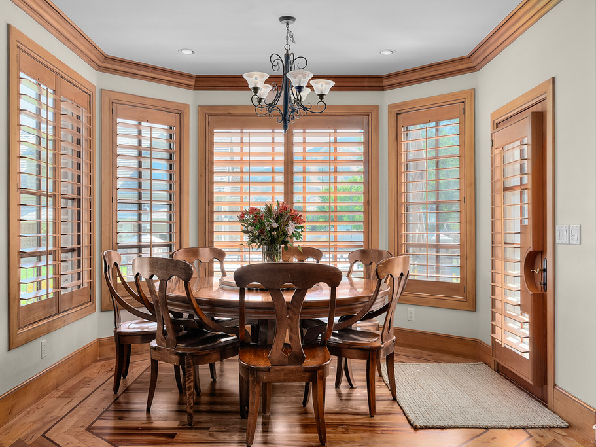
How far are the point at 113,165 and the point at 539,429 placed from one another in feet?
12.9

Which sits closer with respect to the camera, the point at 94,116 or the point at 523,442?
the point at 523,442

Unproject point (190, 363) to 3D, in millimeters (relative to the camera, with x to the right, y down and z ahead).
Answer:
(-631, 822, 2617)

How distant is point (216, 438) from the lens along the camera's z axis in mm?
2510

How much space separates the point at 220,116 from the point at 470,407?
3552mm

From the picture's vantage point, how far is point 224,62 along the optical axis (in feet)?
14.1

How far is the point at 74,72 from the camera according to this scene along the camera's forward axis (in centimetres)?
372

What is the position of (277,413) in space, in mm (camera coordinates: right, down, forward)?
(-131, 1215, 2869)

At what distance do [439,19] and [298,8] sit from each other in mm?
1097

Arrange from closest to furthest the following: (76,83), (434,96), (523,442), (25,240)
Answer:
1. (523,442)
2. (25,240)
3. (76,83)
4. (434,96)

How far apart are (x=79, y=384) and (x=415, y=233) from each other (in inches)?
128

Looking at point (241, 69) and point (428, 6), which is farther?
point (241, 69)

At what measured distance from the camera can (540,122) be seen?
122 inches

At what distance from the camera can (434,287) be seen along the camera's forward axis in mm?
4419

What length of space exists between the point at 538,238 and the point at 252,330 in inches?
80.5

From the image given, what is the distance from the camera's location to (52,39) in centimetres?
338

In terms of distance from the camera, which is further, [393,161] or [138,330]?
[393,161]

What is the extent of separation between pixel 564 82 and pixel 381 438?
2431 millimetres

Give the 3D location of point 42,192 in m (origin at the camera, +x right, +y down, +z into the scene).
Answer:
(-1.83, -0.22, 3.16)

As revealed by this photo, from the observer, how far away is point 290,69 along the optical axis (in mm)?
3699

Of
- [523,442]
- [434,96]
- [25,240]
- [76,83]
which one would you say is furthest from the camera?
[434,96]

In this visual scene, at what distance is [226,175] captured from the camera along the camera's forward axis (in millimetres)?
4759

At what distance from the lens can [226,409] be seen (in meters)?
2.92
